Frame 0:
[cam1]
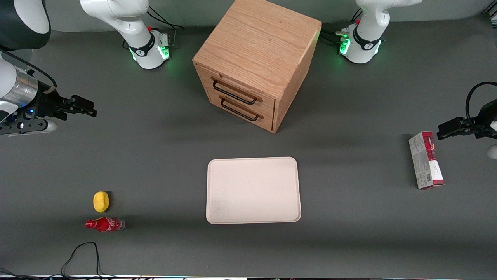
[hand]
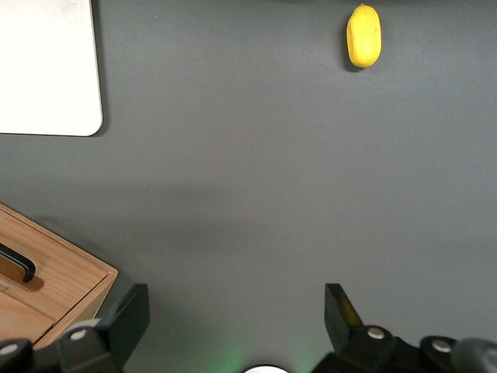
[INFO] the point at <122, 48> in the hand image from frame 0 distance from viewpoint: 0.495 m
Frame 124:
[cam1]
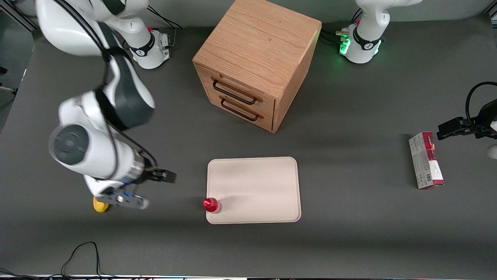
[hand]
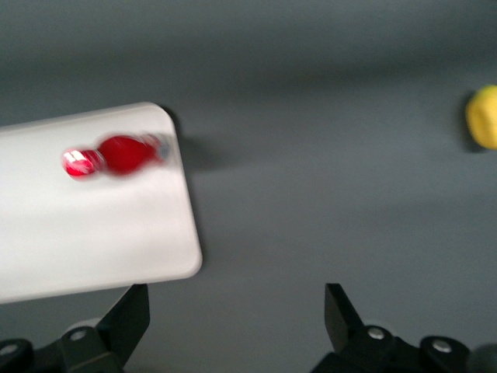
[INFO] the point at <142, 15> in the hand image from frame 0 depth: 0.480 m
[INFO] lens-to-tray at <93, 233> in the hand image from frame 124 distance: 0.455 m
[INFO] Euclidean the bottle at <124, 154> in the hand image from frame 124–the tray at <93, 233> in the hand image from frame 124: 0.226 m
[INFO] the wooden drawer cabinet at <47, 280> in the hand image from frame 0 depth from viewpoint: 0.508 m
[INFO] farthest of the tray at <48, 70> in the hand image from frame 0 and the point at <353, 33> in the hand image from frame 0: The tray at <48, 70> in the hand image from frame 0
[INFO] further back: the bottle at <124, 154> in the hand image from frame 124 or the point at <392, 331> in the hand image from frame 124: The point at <392, 331> in the hand image from frame 124
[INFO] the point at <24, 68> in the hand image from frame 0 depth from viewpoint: 0.507 m
